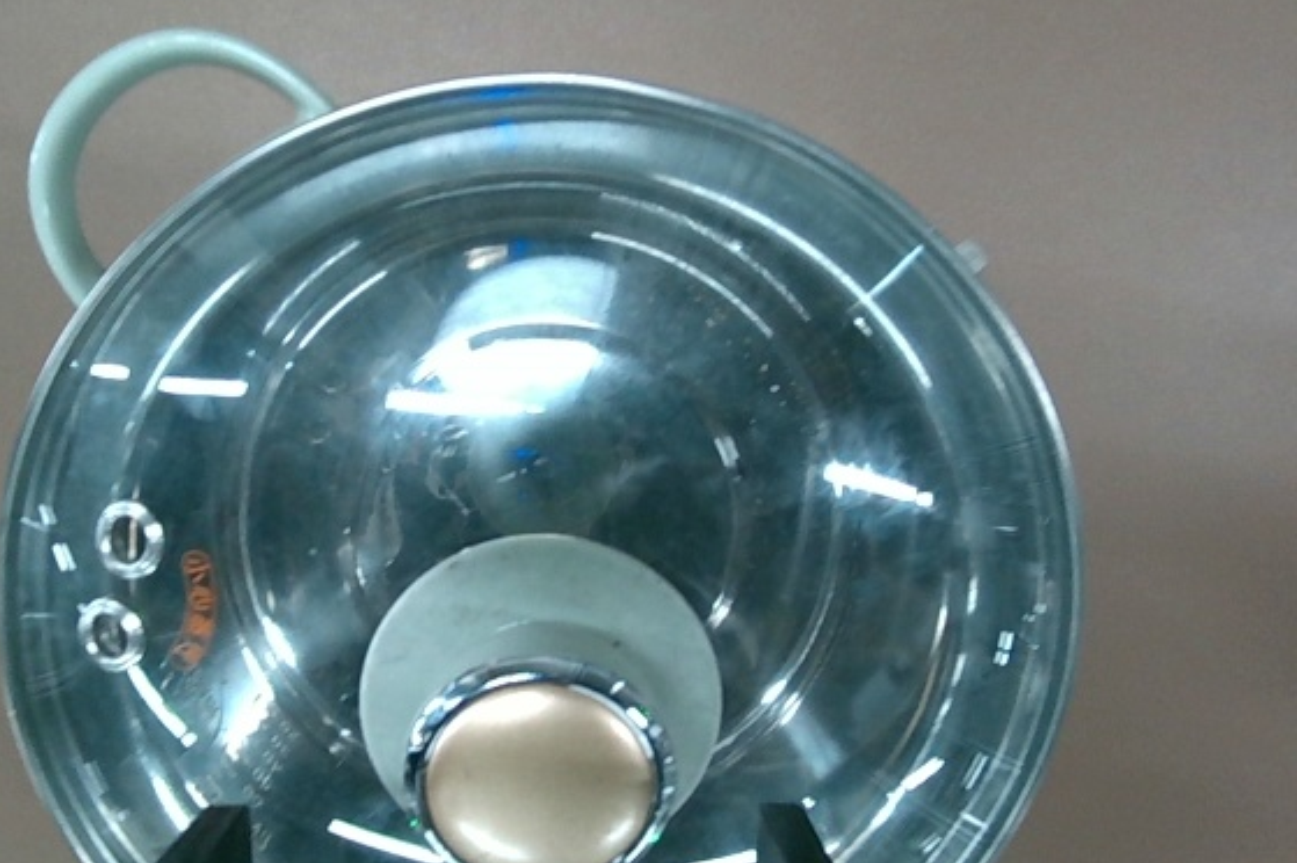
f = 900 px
Work out how far the bronze knob at (532, 773) is from the camera's viewpoint. Roughly is fine. Don't use digits.
Answer: one hundred fifty-one millimetres
How far should the jaws open to grab the bronze knob at (532, 773)? Roughly is fine. Don't use digits.
Answer: sixty-two millimetres
